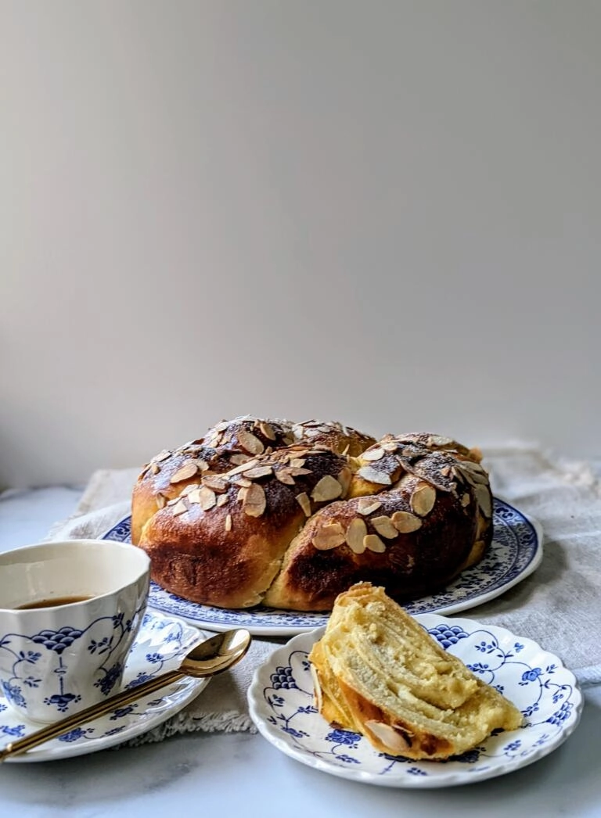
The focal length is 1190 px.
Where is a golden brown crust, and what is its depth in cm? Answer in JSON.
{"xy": [310, 513], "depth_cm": 70.6}
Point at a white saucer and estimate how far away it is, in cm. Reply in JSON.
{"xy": [378, 768], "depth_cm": 53.7}
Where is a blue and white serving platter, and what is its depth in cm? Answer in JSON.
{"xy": [454, 599], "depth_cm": 69.5}
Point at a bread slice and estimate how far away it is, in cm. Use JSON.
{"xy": [401, 682], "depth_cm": 56.4}
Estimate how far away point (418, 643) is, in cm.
58.9
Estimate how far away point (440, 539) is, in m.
0.703
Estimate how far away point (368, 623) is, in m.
0.587
